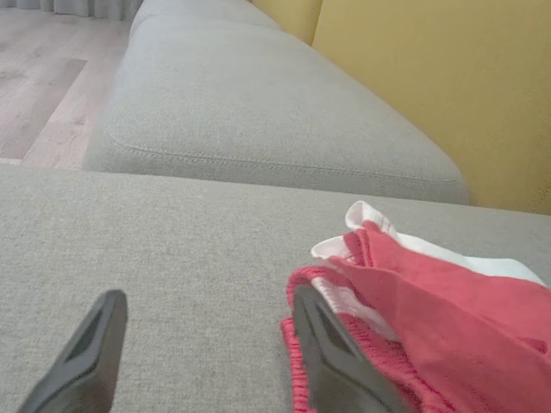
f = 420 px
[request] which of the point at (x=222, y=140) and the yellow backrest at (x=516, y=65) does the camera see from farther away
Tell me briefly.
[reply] The farther one is the yellow backrest at (x=516, y=65).
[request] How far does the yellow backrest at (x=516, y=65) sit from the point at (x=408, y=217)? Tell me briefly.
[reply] 43 cm
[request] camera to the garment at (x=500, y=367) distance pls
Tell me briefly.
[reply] Around 15 cm.
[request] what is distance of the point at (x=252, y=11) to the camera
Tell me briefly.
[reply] The point at (x=252, y=11) sits about 192 cm away.
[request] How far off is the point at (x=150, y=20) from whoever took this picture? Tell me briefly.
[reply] 132 cm or so.
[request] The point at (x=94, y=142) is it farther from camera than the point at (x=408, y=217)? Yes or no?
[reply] Yes
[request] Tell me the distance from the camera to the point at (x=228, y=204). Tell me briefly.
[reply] The camera is 36 cm from the point at (x=228, y=204).
